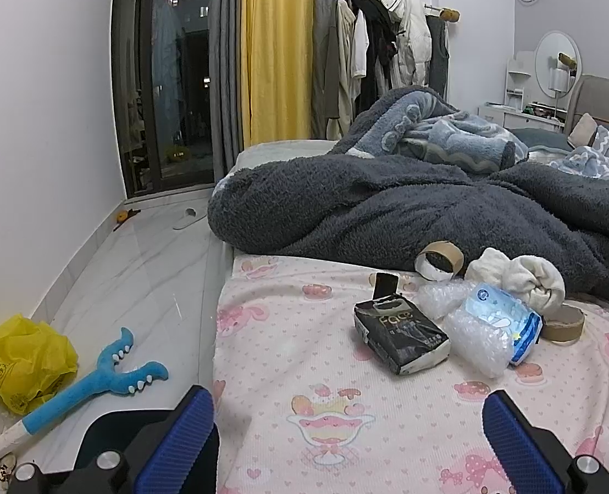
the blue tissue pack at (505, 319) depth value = 25 cm.
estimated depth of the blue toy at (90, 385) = 73 cm.
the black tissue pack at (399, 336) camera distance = 24 cm.
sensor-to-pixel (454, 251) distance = 32 cm.
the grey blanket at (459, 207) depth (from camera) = 39 cm.
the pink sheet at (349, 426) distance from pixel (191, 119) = 241 cm.
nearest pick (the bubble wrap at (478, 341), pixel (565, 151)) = The bubble wrap at (478, 341).
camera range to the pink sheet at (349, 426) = 20 cm.
